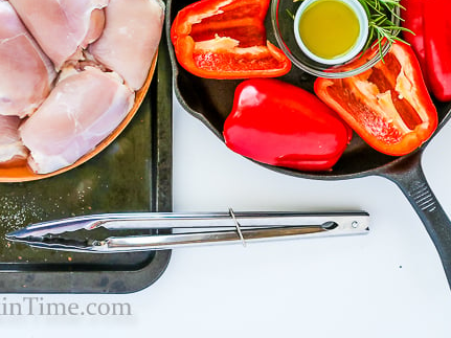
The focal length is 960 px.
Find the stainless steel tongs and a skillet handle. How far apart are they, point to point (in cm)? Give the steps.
Stainless steel tongs: pixel (172, 241), depth: about 80.5 cm
Skillet handle: pixel (443, 234), depth: about 78.1 cm
Difference across the image: about 22.2 cm
Depth difference = 80.5 - 78.1 = 2.4 cm
Total distance = sqrt(difference across the image^2 + depth difference^2) = sqrt(22.2^2 + 2.4^2) = 22.3 cm
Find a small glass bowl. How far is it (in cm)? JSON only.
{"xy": [292, 5], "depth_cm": 77.9}
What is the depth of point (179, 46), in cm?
75.4
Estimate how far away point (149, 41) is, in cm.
78.1
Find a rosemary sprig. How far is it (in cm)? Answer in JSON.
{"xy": [367, 1], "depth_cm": 76.0}
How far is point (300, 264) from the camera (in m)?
0.846
